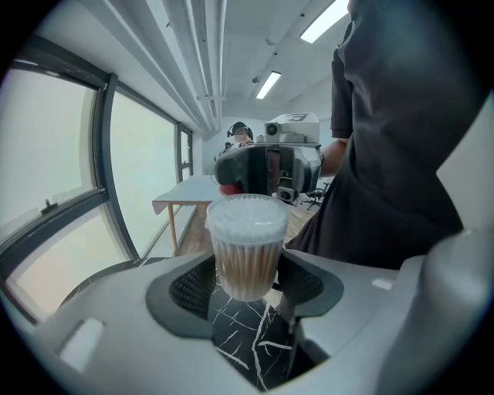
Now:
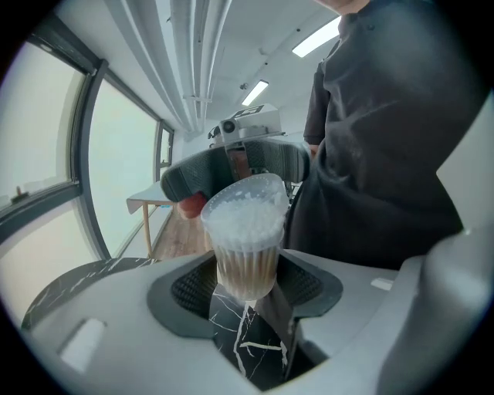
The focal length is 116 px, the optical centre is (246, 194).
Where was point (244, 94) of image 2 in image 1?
[257, 87]
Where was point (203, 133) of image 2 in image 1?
[220, 132]
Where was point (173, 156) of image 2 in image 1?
[193, 156]
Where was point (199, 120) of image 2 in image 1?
[215, 119]
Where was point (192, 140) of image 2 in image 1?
[210, 138]
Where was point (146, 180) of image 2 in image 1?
[169, 181]
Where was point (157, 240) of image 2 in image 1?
[183, 238]
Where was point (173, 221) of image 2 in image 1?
[197, 218]
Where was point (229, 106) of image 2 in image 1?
[243, 101]
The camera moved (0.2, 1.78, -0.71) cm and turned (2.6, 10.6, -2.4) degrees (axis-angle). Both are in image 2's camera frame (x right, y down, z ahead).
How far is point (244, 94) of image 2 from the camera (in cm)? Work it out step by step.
In image 1: (257, 87)
Lens distortion: too large to triangulate
Estimated depth ≈ 285.5 cm
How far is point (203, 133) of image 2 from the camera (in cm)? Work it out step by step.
In image 1: (220, 132)
Lens distortion: too large to triangulate
Estimated depth ≈ 352.9 cm
